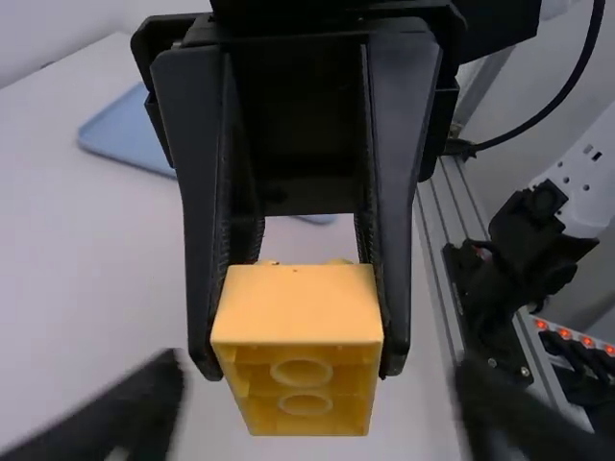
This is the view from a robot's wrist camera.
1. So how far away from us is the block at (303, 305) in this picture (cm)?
7.1 centimetres
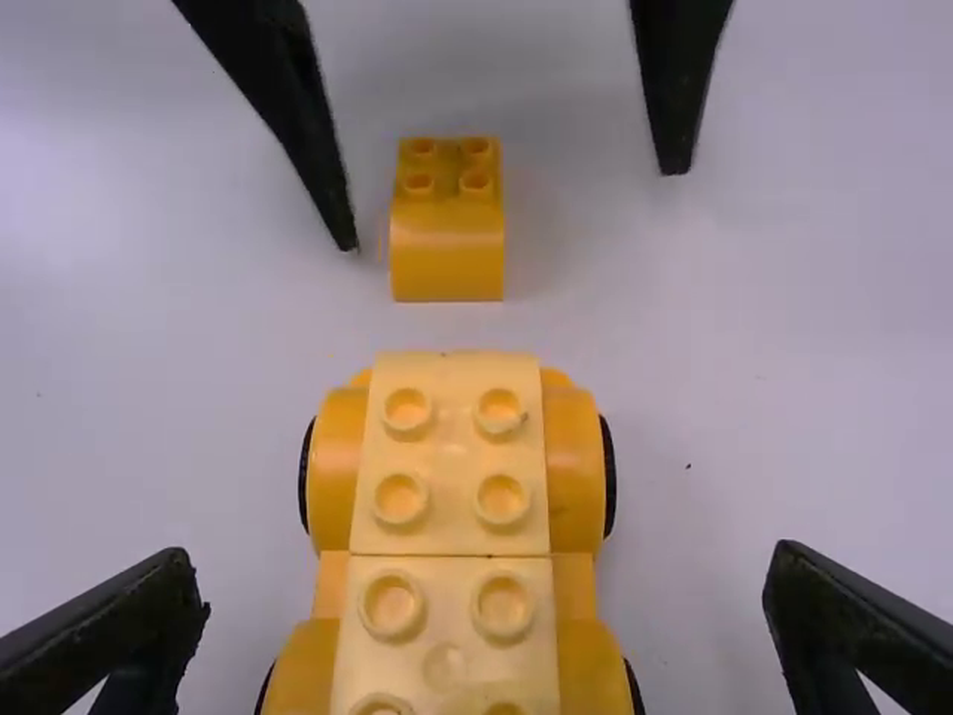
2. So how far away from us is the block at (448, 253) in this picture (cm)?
15.9 centimetres
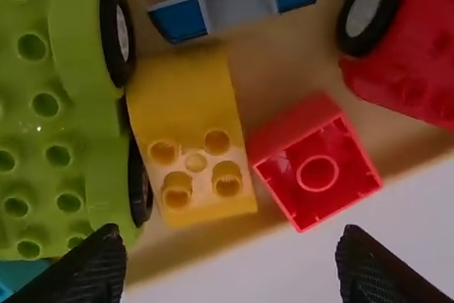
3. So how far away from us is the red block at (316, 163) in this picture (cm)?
12.6 centimetres
